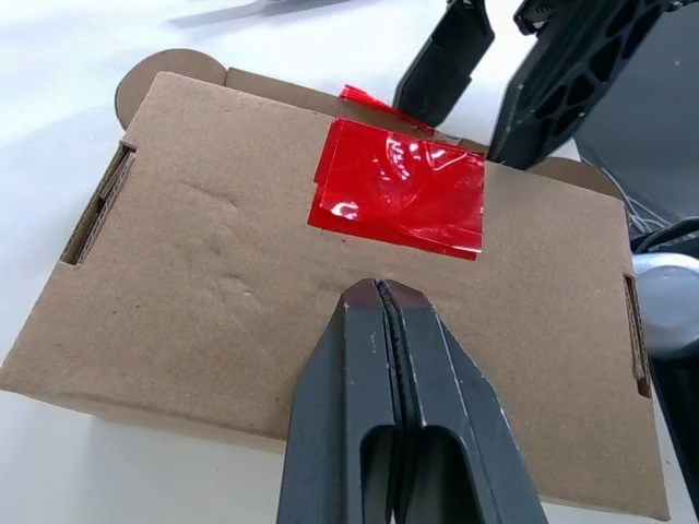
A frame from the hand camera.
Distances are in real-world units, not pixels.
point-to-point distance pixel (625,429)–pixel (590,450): 0.4 inches
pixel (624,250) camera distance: 4.8 inches
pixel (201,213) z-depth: 4.1 inches
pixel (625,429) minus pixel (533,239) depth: -0.8 inches
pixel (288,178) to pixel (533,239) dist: 2.7 inches
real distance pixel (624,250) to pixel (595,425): 2.1 inches
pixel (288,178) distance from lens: 4.5 inches
